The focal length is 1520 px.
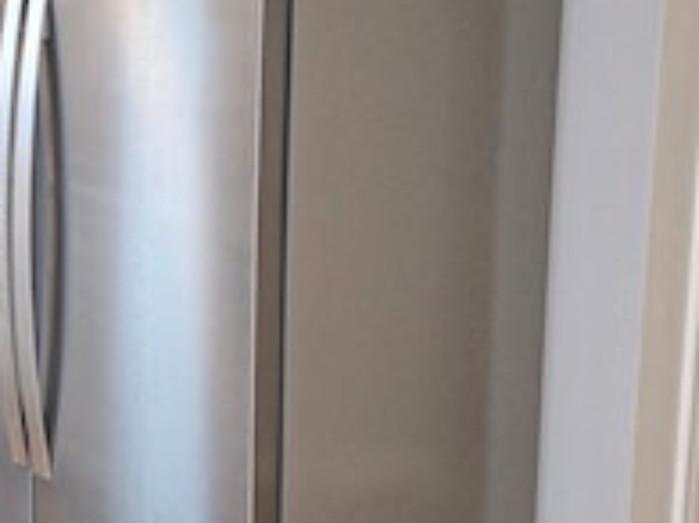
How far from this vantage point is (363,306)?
2.49 m

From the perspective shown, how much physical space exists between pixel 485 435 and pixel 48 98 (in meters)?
0.98

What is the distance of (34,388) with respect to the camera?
2.59 m

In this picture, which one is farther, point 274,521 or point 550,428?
point 550,428

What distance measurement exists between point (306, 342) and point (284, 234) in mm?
183

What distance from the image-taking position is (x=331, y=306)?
244cm

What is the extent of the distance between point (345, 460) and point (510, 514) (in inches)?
19.8

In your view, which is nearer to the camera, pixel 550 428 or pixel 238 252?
pixel 238 252

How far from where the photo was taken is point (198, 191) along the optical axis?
91.8 inches

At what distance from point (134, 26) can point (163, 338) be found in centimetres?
50

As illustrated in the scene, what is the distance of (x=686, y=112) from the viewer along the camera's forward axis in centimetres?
281

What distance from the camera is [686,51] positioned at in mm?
2776

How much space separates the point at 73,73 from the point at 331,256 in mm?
517

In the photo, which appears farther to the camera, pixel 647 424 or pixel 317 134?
pixel 647 424

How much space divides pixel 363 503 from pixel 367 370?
23 centimetres

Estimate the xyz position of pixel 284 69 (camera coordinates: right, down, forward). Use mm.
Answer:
(-96, -285, 2278)

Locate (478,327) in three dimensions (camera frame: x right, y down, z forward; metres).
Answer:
(0.21, 0.11, 2.73)

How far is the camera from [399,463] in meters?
2.62

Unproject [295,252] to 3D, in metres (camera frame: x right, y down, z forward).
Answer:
(-0.08, -0.01, 2.36)

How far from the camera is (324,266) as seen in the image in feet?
7.90

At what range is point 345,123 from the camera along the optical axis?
239cm
